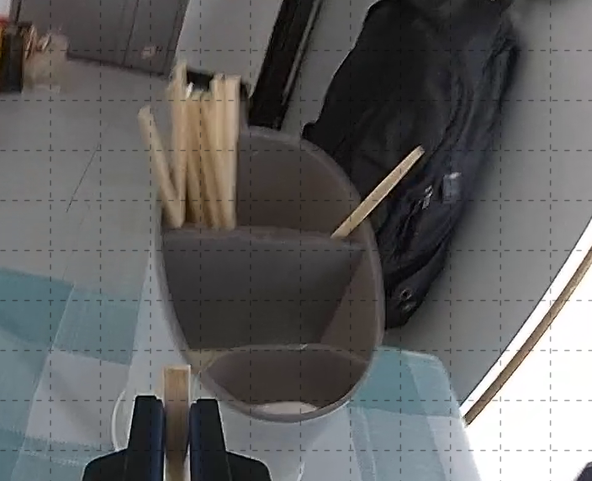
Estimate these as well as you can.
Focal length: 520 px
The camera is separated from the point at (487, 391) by 20 inches.
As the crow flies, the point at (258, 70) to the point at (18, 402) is 94 inches.
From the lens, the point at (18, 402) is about 10 inches away.
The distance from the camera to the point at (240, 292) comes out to 9 inches.
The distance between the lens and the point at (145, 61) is 94 inches.
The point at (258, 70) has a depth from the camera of 97 inches.
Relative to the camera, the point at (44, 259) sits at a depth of 39 inches.
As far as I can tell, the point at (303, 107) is 54 inches from the camera.
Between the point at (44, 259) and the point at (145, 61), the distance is 66 inches.
